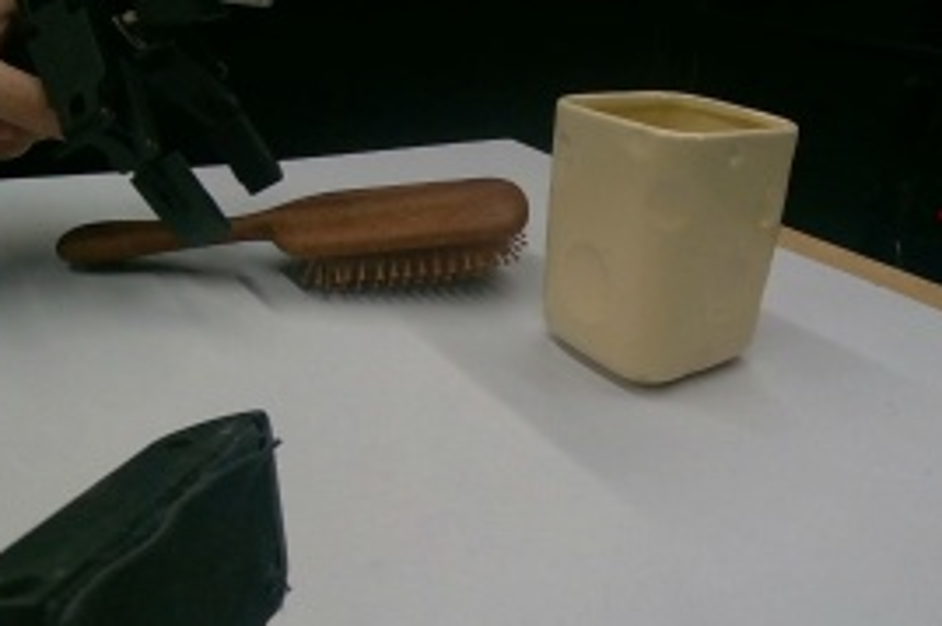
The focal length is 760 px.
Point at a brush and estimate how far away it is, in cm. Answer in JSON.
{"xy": [383, 218], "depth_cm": 38.4}
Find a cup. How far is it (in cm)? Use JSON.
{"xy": [663, 232], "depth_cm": 29.2}
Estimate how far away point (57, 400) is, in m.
0.293
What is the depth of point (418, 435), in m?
0.293
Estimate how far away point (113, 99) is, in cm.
32.4
